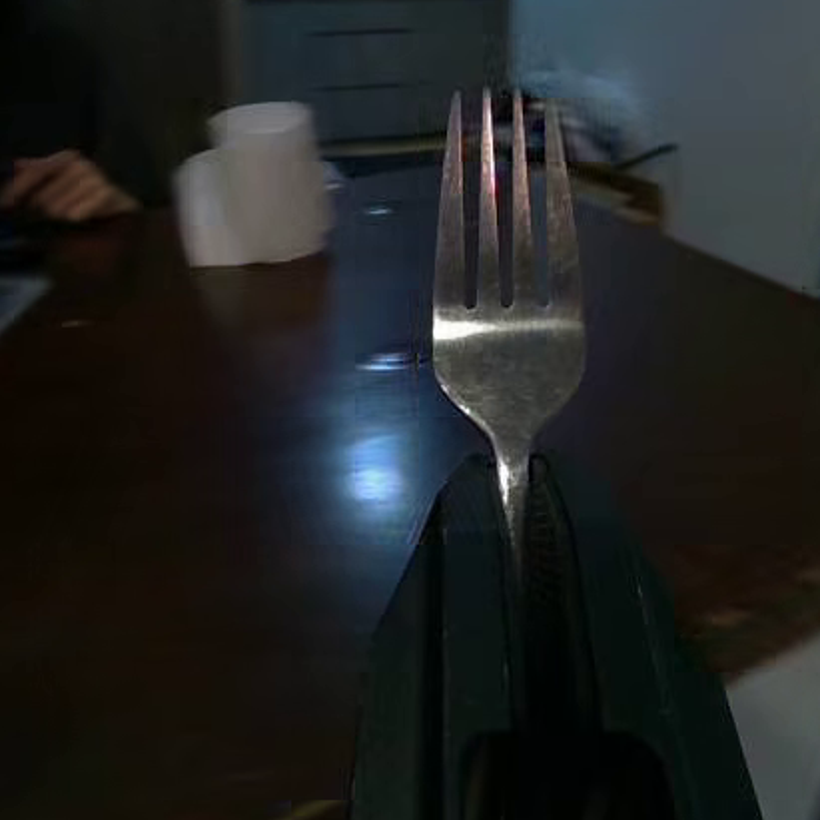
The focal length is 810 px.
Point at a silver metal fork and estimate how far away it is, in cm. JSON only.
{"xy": [505, 350], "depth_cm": 12.1}
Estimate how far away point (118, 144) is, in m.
0.905
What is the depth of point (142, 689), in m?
0.259
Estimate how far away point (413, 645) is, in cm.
7.6
